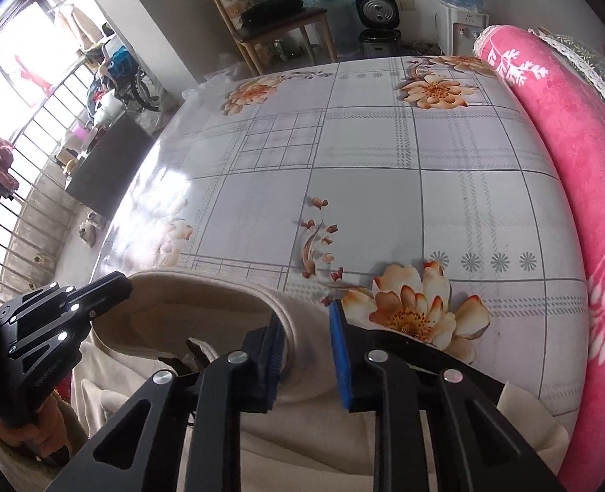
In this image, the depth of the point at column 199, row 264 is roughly 222 millimeters.
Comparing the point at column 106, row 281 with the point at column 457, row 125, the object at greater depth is the point at column 457, row 125.
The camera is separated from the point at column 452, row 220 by 164 millimeters.
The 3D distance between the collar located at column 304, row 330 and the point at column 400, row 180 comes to 147 millimeters.
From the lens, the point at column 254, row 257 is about 206 millimeters away.
